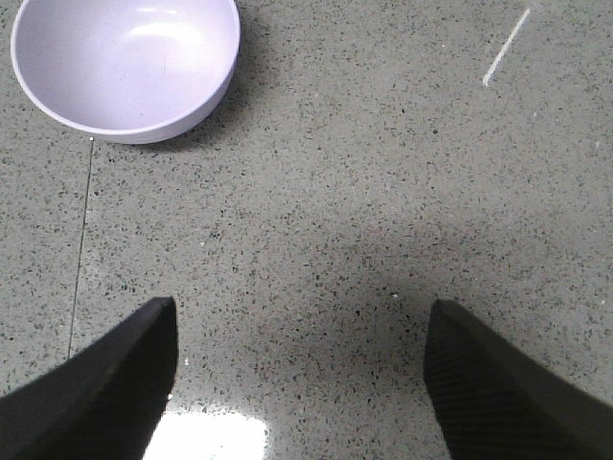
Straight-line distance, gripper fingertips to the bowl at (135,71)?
Roughly 273 mm.
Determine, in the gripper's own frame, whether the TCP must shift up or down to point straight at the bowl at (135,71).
Up.
